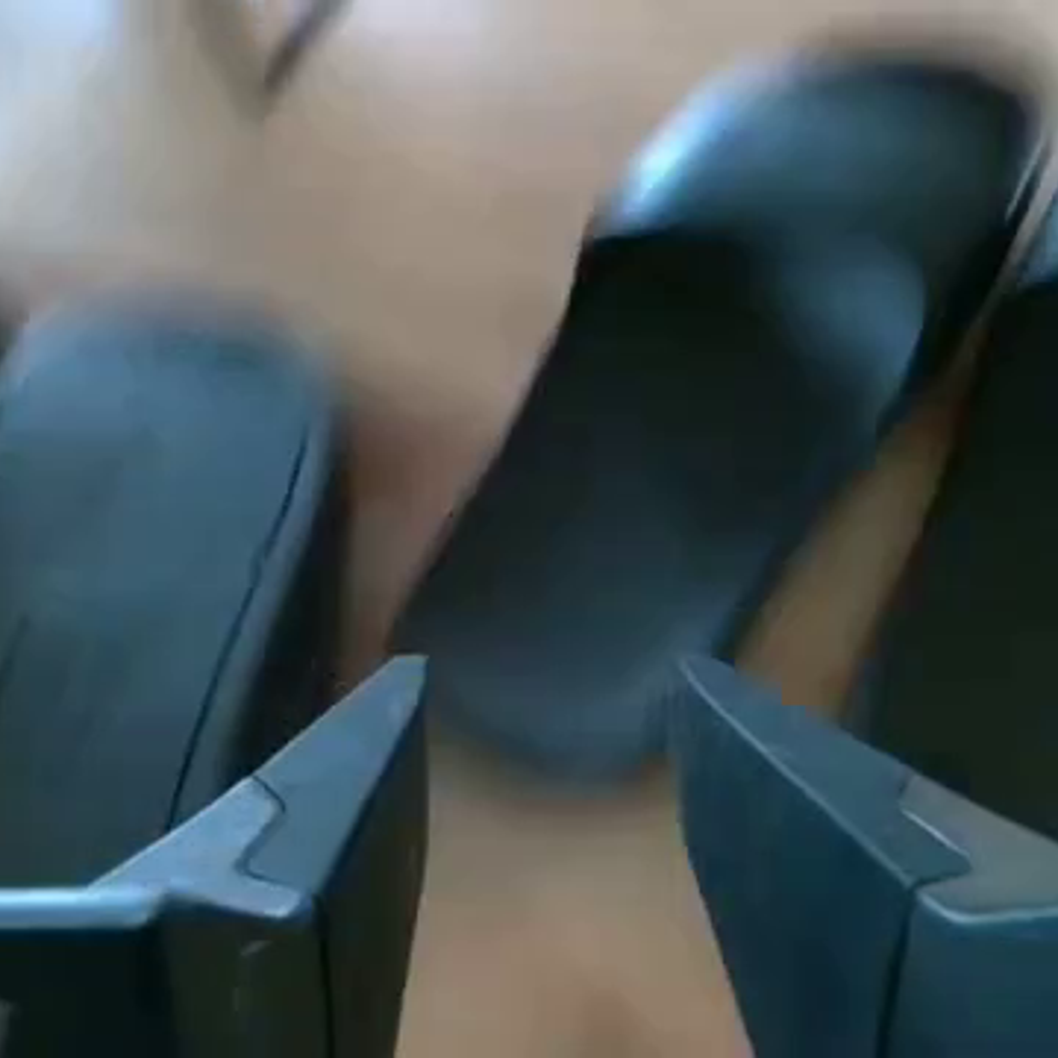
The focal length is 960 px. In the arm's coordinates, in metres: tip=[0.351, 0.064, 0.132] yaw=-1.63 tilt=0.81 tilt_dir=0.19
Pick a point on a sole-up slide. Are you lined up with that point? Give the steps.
Sole-up slide: at (101, 589)
Going straight down, the gripper lands at: (657, 835)
Error right in the image ≈ -0.121 m
Error up in the image ≈ 0.052 m
Image right, in the arm's axes = (cos(yaw), sin(yaw)) = (cos(-1.63), sin(-1.63)) = (-0.059, -0.998)
Image up, in the arm's axes = (-sin(yaw), cos(yaw)) = (0.998, -0.059)
Move = error right * image right + error up * image up = -0.121 * (-0.059, -0.998) + 0.052 * (0.998, -0.059) = (0.059, 0.118) m
New position = tip + move = (0.351, 0.064) + (0.059, 0.118) = (0.410, 0.182) m
Length of the move = sqrt(0.059^2 + 0.118^2) = 0.132 m
Lined up (within 0.02 m)? 0.132 >= 0.02, so no
